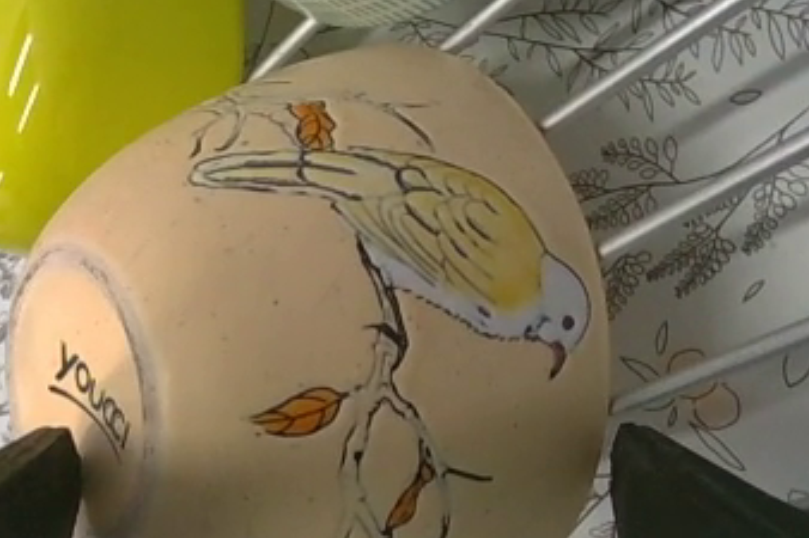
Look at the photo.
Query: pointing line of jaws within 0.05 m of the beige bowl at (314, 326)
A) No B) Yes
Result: B)
